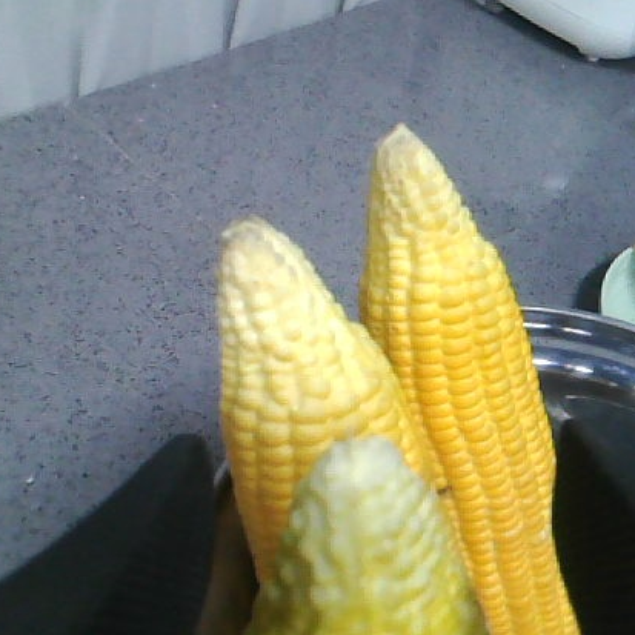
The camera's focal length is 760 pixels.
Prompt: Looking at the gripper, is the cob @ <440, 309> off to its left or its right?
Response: right

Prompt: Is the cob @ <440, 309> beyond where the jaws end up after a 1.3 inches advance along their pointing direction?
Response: Yes.

